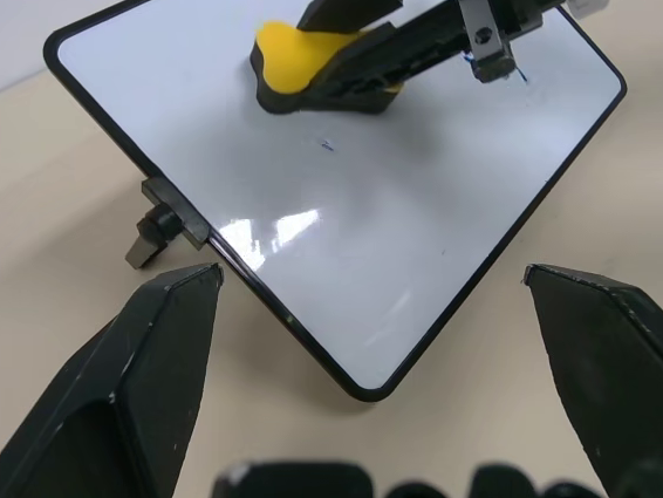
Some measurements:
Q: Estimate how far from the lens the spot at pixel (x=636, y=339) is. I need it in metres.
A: 0.068 metres
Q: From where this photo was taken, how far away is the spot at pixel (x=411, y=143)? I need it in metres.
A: 0.226 metres
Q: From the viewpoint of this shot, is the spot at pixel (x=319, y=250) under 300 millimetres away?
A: yep
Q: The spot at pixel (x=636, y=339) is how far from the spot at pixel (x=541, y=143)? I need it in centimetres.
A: 21.0 centimetres
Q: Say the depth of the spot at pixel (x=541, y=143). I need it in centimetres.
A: 25.3 centimetres
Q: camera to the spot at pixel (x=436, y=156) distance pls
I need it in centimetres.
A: 22.9 centimetres
